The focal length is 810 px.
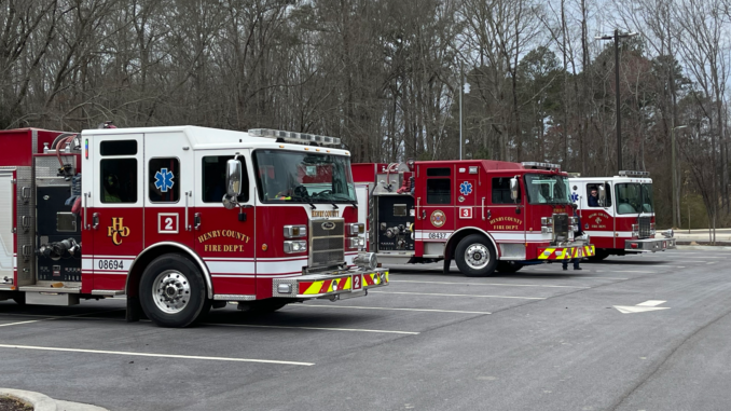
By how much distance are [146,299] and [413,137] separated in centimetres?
3282

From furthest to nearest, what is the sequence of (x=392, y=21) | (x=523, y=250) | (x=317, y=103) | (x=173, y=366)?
(x=392, y=21) → (x=317, y=103) → (x=523, y=250) → (x=173, y=366)

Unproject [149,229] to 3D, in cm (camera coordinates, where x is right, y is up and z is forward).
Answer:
(-301, -33, 1122)

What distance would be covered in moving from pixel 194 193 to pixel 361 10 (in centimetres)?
2856

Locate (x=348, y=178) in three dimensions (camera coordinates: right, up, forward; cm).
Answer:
(-25, 41, 1218)

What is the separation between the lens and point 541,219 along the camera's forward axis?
18.7 m

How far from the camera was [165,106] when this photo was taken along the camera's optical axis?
1093 inches

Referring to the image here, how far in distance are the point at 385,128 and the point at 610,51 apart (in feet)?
60.2

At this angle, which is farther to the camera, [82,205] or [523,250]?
[523,250]

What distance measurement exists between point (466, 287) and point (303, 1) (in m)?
23.5

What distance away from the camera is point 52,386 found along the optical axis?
303 inches

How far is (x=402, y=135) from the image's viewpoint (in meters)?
43.6

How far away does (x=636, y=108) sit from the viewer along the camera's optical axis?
2152 inches

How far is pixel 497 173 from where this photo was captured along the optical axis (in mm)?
19094

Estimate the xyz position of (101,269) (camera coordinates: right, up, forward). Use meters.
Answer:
(-3.78, -0.91, 11.55)

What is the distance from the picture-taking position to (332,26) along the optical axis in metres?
36.6

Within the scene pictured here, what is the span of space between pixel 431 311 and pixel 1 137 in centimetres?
723

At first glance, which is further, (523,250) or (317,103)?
(317,103)

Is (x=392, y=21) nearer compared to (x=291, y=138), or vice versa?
(x=291, y=138)

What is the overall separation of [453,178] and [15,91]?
14.6 metres

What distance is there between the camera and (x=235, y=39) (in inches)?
1272

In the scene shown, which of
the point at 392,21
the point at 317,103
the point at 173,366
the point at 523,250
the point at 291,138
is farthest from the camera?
the point at 392,21

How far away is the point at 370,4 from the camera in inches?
1521
